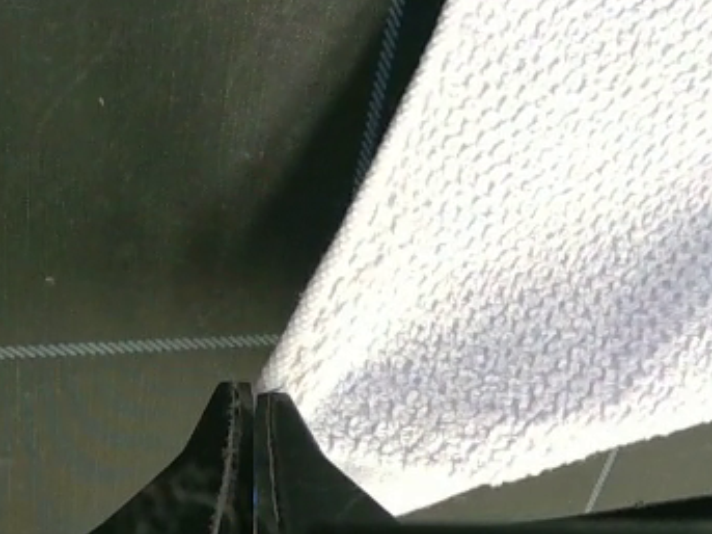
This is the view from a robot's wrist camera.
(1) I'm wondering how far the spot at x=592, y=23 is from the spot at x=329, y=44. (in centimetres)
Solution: 6 centimetres
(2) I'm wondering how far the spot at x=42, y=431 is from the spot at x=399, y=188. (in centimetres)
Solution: 9 centimetres
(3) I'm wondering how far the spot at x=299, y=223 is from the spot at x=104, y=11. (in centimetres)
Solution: 6 centimetres
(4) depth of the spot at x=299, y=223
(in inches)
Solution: 7 inches
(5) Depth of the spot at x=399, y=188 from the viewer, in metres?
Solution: 0.17 metres
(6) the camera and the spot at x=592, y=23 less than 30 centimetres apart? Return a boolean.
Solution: true
